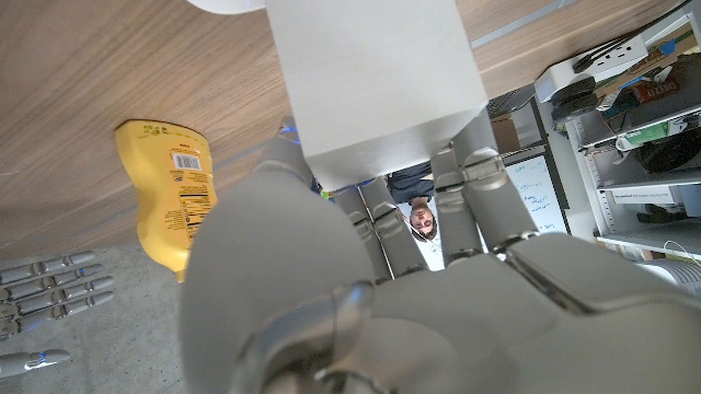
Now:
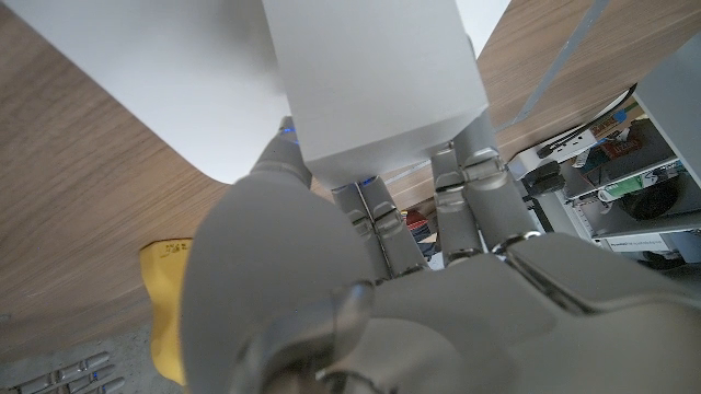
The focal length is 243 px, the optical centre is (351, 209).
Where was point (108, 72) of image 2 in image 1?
out of view
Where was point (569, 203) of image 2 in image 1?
[582, 150]
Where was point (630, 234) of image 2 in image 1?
[637, 186]
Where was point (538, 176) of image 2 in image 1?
[568, 95]
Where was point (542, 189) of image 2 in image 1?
[569, 111]
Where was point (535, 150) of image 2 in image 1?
[571, 63]
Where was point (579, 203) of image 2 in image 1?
[593, 151]
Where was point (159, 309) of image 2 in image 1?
[143, 194]
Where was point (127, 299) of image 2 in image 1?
[120, 200]
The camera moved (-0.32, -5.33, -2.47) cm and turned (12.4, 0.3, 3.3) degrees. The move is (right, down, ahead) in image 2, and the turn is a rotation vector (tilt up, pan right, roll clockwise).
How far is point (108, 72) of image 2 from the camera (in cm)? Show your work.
Match in image 1: out of view, so can't triangulate
Depth by eye ≈ 10.6 cm
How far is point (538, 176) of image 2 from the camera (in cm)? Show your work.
Match in image 1: (568, 95)
Lens distortion: small, but non-square pixels can throw off triangulation
Depth by eye ≈ 51.6 cm
